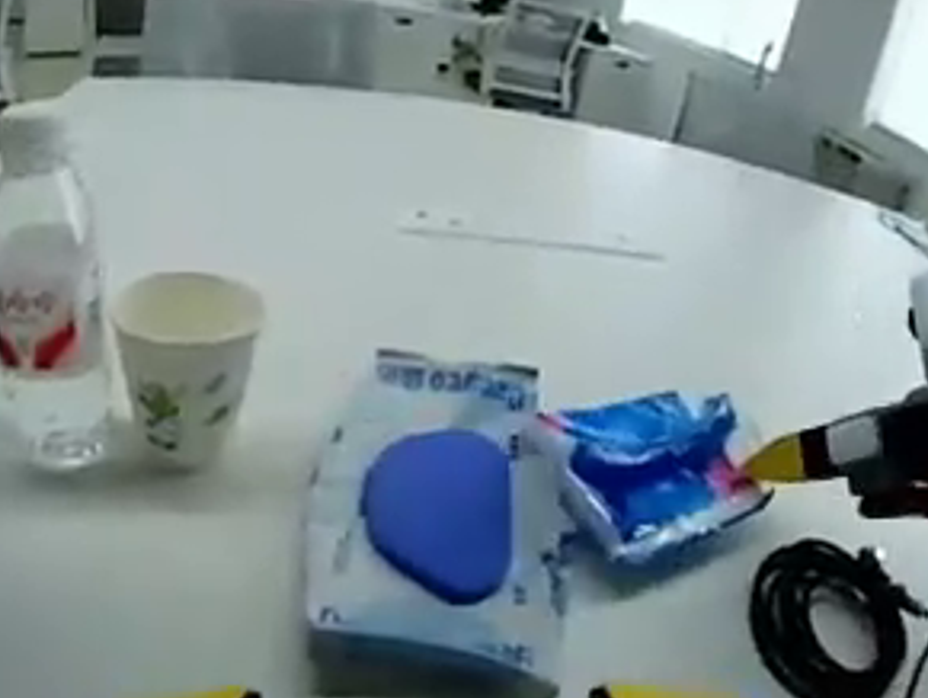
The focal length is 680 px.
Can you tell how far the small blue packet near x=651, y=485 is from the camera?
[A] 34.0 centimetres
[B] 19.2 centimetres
A

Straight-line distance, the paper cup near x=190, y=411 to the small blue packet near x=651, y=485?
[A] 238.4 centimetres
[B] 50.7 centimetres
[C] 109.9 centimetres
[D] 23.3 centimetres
D

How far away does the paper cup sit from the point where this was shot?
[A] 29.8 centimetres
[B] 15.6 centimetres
A

